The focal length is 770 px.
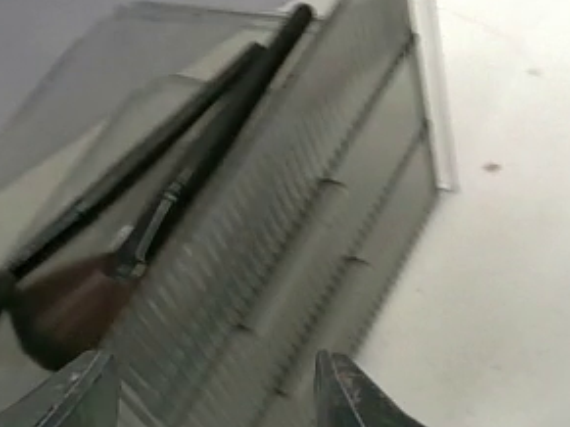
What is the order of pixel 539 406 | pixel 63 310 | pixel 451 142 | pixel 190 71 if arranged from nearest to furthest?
pixel 63 310, pixel 539 406, pixel 190 71, pixel 451 142

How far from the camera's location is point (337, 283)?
321mm

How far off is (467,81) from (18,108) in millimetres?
253

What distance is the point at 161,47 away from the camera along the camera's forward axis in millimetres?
398

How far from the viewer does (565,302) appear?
354mm

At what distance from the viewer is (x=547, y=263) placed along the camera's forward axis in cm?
37.0

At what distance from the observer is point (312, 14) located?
33.9cm

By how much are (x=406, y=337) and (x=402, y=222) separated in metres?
0.056

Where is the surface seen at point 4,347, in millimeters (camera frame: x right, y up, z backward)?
(-109, -52, -289)

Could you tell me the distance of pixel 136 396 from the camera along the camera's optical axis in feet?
0.740

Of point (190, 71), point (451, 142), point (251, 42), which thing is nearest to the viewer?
point (251, 42)

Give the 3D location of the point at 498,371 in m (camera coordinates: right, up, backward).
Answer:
(0.094, -0.070, -0.341)

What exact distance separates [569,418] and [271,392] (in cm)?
12.7

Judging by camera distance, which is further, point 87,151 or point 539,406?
point 87,151

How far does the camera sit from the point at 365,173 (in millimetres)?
325

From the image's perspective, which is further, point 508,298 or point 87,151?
point 87,151

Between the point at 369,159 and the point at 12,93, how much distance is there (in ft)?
0.582

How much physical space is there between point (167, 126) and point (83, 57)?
0.111 m

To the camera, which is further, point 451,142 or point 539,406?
point 451,142

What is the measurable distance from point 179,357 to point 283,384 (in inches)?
2.78

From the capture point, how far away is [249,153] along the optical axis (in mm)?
248

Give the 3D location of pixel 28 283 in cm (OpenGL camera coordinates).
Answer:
(-9.7, -2.6, -28.5)

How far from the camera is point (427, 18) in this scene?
1.644 ft
